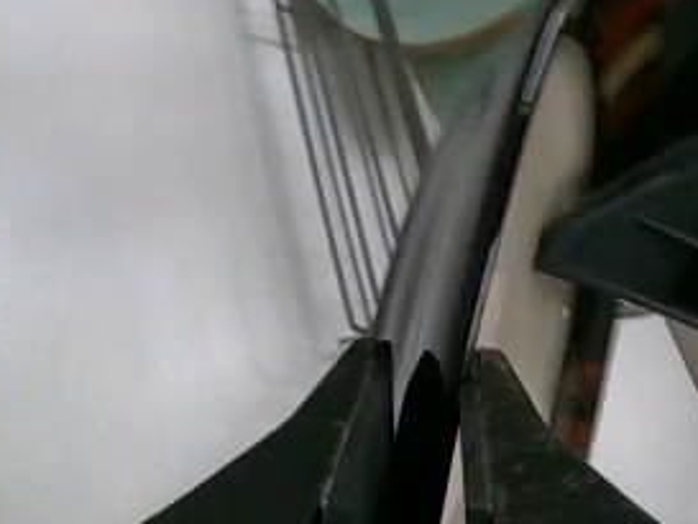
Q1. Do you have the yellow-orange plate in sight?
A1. no

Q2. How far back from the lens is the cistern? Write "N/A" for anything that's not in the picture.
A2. N/A

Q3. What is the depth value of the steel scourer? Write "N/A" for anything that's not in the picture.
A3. N/A

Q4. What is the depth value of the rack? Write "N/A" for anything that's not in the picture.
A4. around 62.0 centimeters

